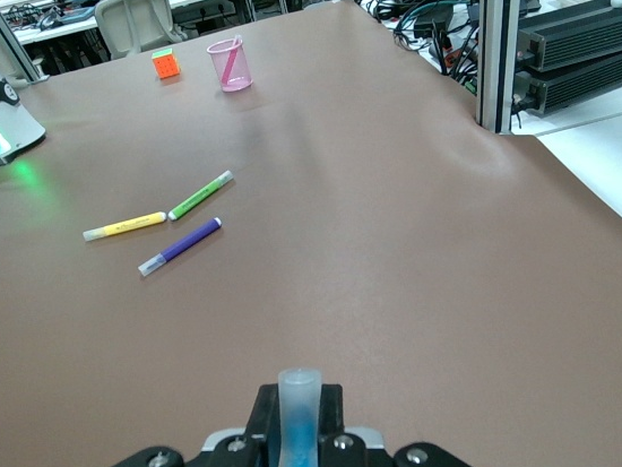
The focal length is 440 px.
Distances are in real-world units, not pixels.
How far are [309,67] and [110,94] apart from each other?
24.06 inches

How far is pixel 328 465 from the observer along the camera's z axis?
106 mm

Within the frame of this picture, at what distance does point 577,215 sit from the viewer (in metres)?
0.521

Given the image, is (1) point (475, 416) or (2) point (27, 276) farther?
(2) point (27, 276)

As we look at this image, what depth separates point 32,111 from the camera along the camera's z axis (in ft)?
4.408

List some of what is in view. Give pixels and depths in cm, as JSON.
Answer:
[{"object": "blue marker", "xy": [299, 434], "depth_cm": 14.4}, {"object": "pink cup", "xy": [230, 65], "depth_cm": 107.9}, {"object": "small orange cube", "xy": [166, 62], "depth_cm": 131.6}]

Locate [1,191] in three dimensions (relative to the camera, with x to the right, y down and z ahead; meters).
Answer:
(-0.635, -0.086, 0.923)

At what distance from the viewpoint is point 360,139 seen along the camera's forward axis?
78.4 cm

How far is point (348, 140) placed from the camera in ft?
2.587

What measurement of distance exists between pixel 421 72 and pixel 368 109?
0.193m

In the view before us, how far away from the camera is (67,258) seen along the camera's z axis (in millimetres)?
678

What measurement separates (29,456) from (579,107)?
88.5cm

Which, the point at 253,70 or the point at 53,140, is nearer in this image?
the point at 53,140

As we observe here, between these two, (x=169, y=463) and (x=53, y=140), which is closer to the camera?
(x=169, y=463)

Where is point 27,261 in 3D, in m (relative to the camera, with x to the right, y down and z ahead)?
(-0.440, 0.044, 0.692)

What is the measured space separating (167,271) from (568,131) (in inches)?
25.01

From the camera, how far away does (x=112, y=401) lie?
449 mm

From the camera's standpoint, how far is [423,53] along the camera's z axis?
1.064 meters
